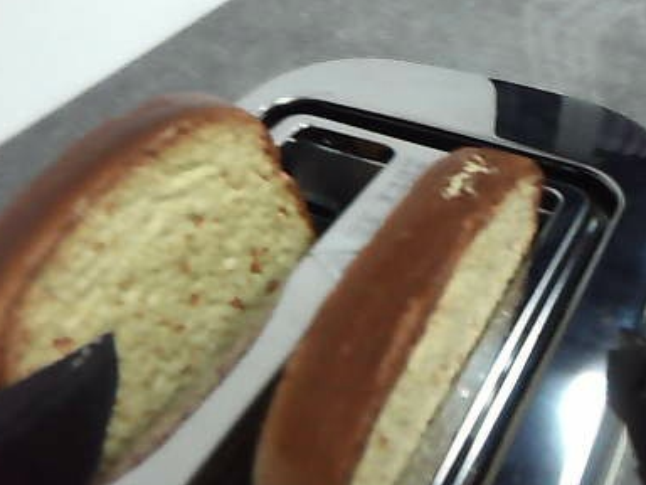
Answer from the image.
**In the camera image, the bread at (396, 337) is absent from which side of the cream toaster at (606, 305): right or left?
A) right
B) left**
A

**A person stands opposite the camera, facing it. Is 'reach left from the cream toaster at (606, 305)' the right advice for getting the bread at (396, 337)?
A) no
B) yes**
A

